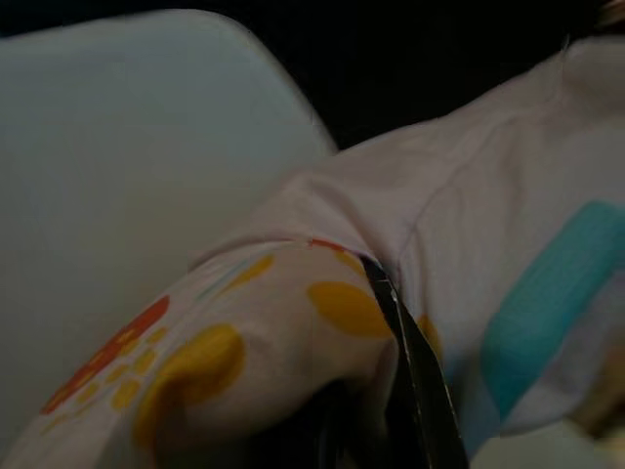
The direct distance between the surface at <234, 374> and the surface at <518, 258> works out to 7.5 cm.
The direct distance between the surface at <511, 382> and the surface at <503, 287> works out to 2.2 cm.
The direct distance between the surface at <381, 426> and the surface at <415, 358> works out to 1.2 cm.
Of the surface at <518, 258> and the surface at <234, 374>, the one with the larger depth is the surface at <518, 258>.
